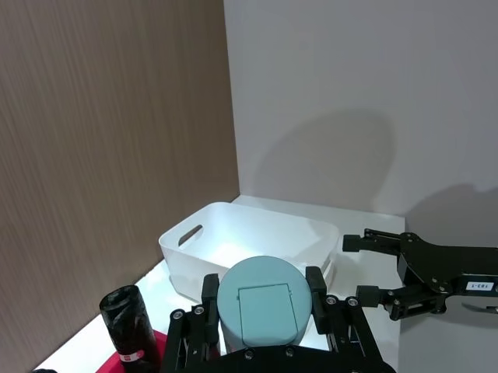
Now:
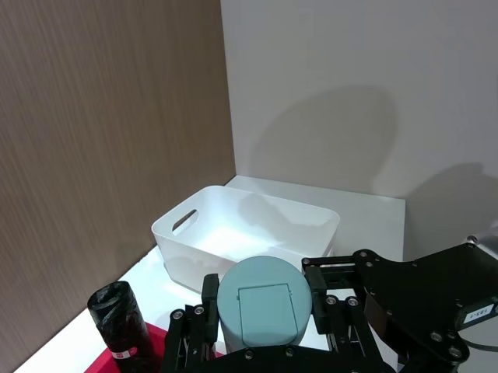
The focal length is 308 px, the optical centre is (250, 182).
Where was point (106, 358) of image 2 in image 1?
[114, 362]
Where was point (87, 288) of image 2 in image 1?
[95, 300]
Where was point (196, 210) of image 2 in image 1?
[201, 226]
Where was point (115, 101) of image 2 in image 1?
[127, 121]
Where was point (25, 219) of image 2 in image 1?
[41, 229]
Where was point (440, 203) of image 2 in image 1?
[439, 218]
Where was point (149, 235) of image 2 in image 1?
[155, 249]
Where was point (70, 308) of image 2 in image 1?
[78, 318]
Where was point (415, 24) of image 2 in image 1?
[406, 50]
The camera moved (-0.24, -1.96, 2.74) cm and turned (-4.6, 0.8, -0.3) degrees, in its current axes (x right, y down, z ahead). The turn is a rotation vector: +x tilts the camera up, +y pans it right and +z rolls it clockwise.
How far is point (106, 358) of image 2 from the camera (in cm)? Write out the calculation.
Same point in image 1: (114, 362)
Lens distortion: small
With the camera's turn undone = (114, 362) rotated by (4.6, -0.8, 0.3) degrees = (114, 331)
Parallax in y = 331 - 358 = -27 px
Pixels from centre = 331 - 182 = 149 px
Depth = (focal length · move down - pixels from centre · move ahead) / parallax = (308 · (-1.96) - 149 · 2.74) / (-27) = (-603.68 - 408.26) / (-27) = -1011.94 / (-27) = 37.5 cm
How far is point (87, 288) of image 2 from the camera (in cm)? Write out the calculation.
Same point in image 1: (95, 300)
Lens distortion: small
With the camera's turn undone = (95, 300) rotated by (4.6, -0.8, 0.3) degrees = (93, 272)
Parallax in y = 272 - 288 = -16 px
Pixels from centre = 272 - 182 = 90 px
Depth = (focal length · move down - pixels from centre · move ahead) / parallax = (308 · (-1.96) - 90 · 2.74) / (-16) = (-603.68 - 246.6) / (-16) = -850.28 / (-16) = 53.1 cm
